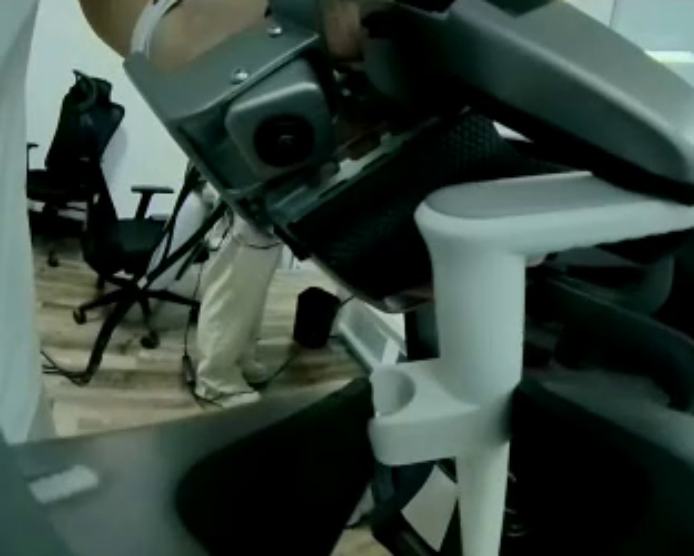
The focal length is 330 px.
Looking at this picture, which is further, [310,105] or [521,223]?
[310,105]

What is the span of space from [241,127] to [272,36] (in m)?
0.037

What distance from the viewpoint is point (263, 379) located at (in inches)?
66.12

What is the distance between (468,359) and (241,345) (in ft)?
4.853

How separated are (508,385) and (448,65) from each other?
0.096 meters

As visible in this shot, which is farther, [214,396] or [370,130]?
[214,396]

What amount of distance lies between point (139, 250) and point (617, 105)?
70.78 inches

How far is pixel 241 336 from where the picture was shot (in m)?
1.428

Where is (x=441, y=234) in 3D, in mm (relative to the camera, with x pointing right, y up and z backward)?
(17, 8, -59)

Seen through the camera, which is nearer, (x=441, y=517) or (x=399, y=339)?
(x=441, y=517)

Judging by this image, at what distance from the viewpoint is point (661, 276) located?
0.259 metres

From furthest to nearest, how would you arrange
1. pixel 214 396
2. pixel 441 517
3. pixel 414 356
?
pixel 214 396 > pixel 414 356 > pixel 441 517

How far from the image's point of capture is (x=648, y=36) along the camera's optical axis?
2.096 feet

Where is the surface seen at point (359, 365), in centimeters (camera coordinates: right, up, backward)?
(6.1, -50.6, -198.1)

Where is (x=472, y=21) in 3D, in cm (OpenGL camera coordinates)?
(3.3, 7.6, -7.6)

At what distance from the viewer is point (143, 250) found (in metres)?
1.535

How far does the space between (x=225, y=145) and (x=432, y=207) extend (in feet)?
0.303

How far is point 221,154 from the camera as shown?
0.402ft

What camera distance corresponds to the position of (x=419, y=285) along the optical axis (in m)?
0.129

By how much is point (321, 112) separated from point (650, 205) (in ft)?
0.360

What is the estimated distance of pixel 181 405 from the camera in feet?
4.564

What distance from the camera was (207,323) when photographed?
4.524ft

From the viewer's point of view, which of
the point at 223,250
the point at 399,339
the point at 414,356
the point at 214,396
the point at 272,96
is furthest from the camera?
the point at 214,396
